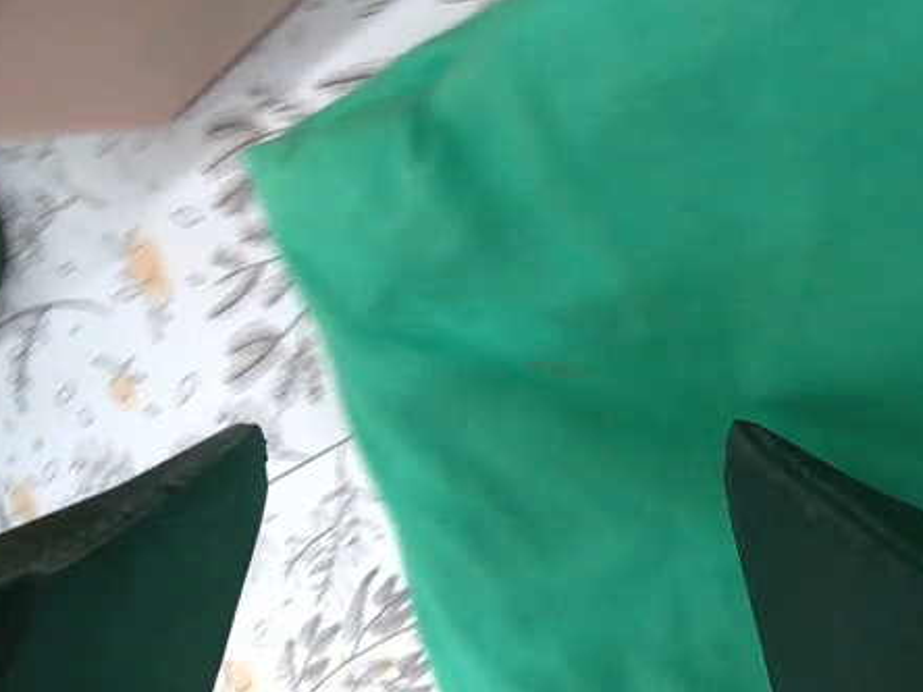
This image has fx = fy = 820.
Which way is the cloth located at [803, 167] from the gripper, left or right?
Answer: Pretty sure it's right.
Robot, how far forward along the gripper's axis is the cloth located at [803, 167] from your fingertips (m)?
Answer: It's 0.016 metres.
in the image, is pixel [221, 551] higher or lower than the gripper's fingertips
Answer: In the image, pixel [221, 551] appears lower than the gripper's fingertips.
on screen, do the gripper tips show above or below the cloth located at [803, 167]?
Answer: The gripper tips appear below the cloth located at [803, 167] in the photo.
